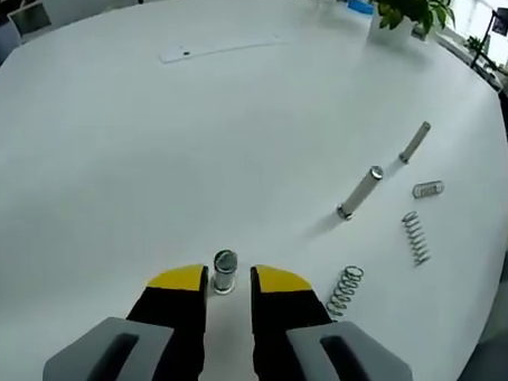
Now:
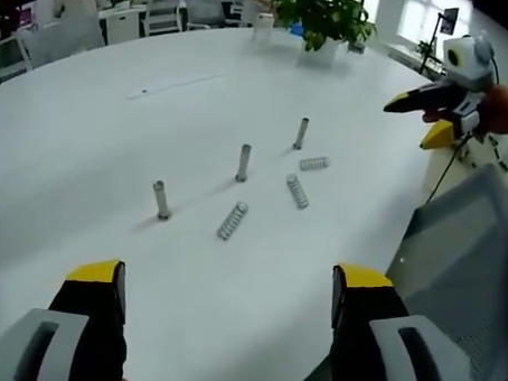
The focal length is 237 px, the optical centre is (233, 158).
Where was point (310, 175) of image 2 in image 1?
[425, 206]
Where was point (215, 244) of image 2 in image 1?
hidden
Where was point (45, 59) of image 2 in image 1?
[70, 19]
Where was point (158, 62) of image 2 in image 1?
[203, 21]
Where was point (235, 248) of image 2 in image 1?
hidden
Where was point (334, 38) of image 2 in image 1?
[410, 18]
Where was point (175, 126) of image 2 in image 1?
[234, 108]
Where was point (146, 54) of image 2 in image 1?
[186, 13]
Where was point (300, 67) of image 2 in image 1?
[369, 47]
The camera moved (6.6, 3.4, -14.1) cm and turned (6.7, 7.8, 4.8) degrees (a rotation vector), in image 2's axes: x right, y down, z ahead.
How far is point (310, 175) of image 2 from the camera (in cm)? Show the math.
In image 1: (425, 206)
Lens distortion: too large to triangulate
Estimated depth ≈ 35.8 cm
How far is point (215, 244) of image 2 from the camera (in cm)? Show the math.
In image 1: hidden, so can't triangulate
Estimated depth ≈ 25.6 cm
